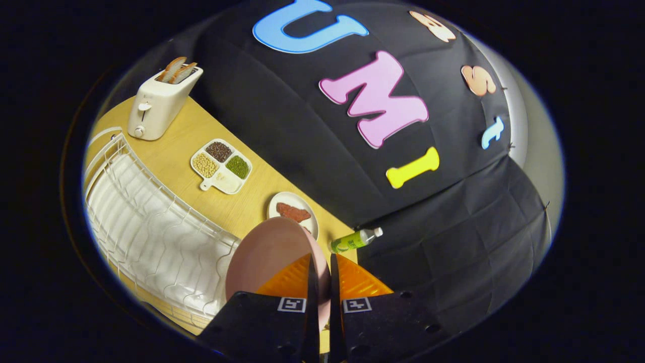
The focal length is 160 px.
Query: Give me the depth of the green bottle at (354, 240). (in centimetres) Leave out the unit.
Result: 52
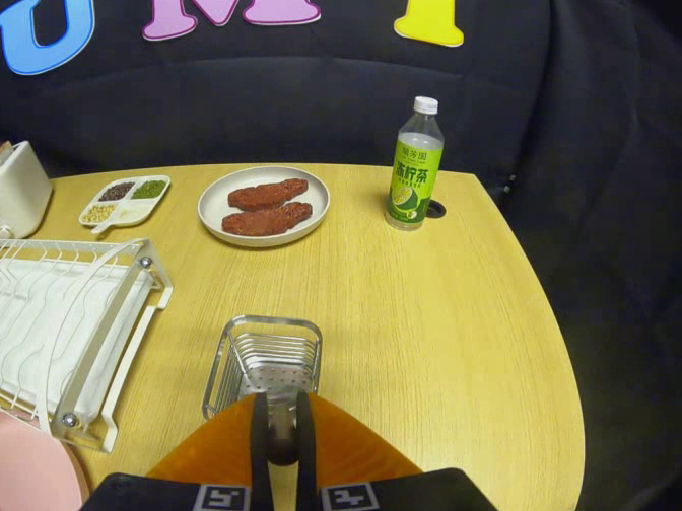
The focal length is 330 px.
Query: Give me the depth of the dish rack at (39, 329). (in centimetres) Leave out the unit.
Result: 28
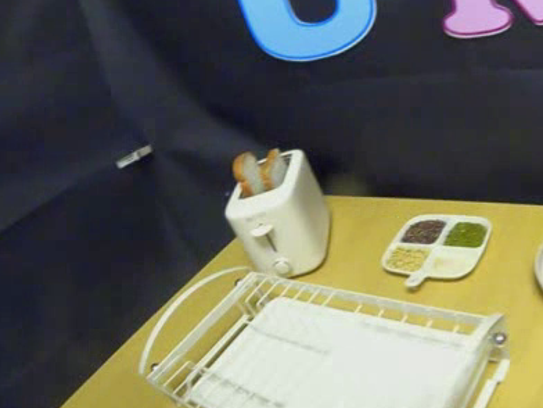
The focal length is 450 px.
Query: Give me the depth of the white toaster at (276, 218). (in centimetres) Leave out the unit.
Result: 71
